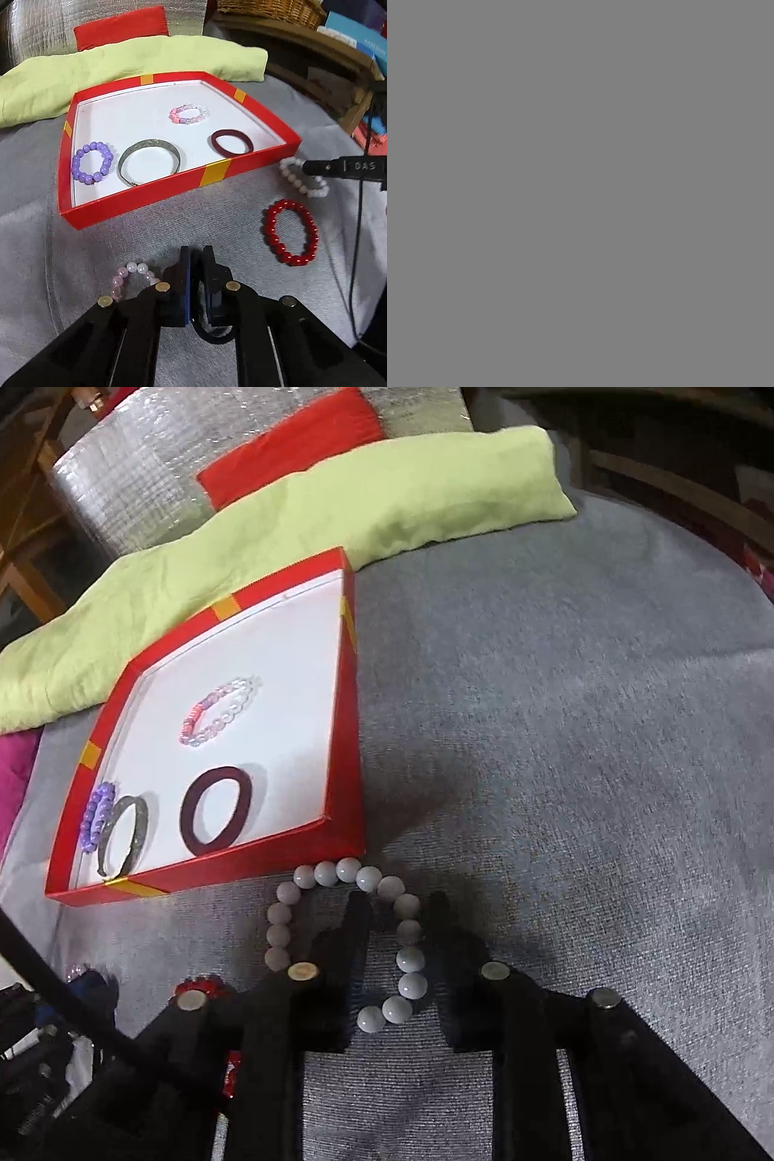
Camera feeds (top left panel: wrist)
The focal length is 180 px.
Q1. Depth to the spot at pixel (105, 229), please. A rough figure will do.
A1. 14 cm

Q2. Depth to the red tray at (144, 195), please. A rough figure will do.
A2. 14 cm

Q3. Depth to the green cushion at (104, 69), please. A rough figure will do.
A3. 26 cm

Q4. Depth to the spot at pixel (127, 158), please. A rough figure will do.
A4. 18 cm

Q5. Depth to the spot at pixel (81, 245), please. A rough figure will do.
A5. 13 cm

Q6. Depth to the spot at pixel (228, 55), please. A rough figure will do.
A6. 34 cm

